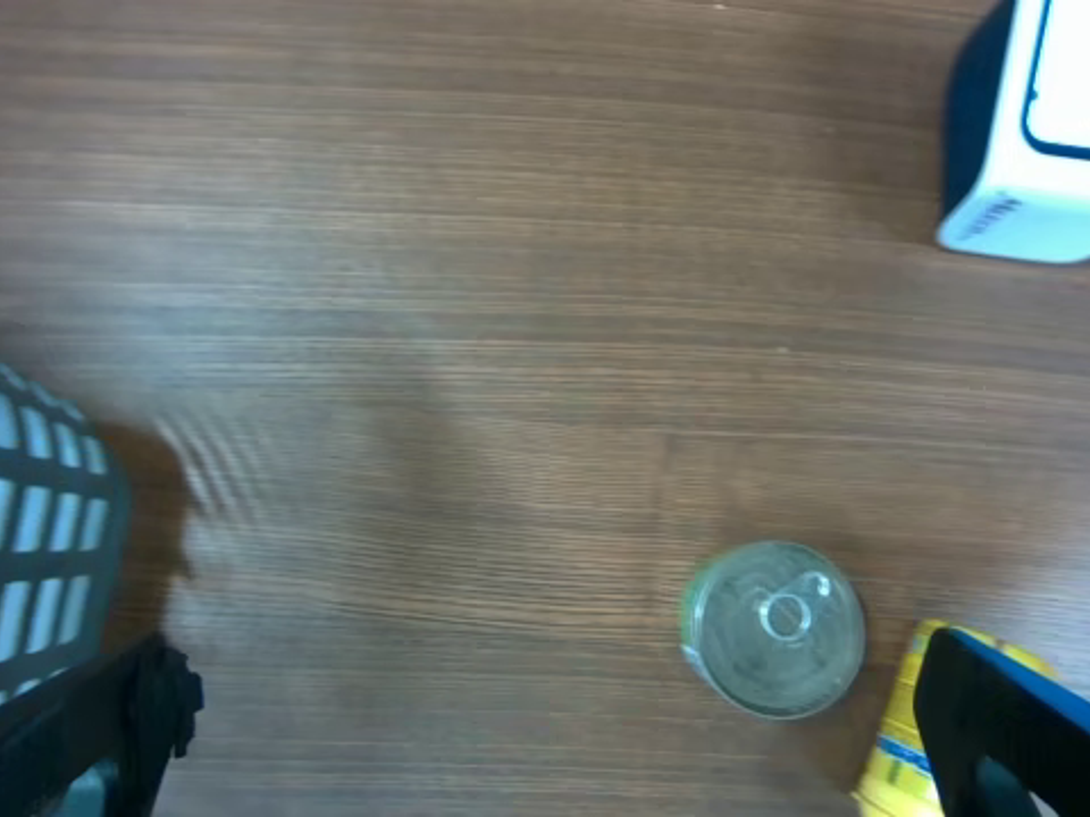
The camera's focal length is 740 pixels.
From the image, the width of the can at <773, 636> is estimated at 7.9 centimeters.
The depth of the yellow container is 30.4 centimeters.
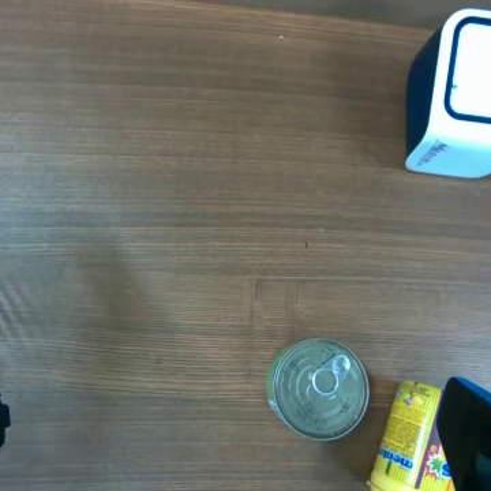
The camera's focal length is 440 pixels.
The depth of the can at <317, 377> is 34.1 centimeters.
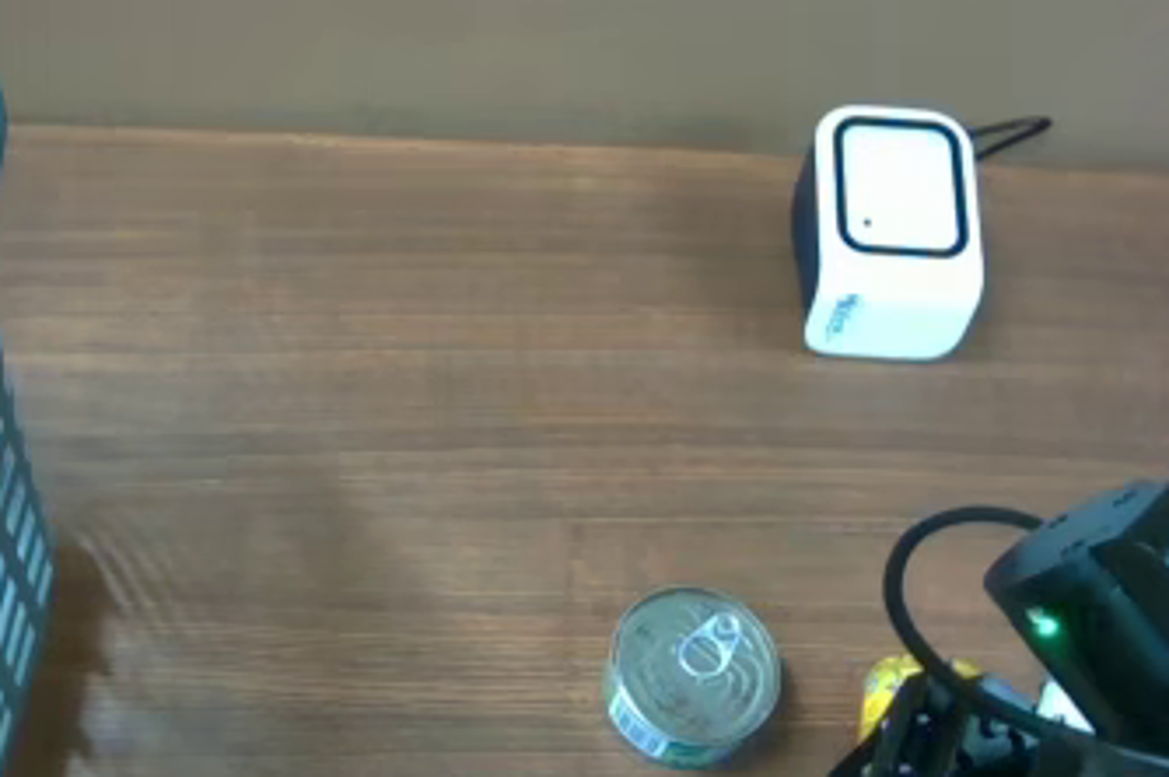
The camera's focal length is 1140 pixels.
The depth of the can is 50.8 centimeters.
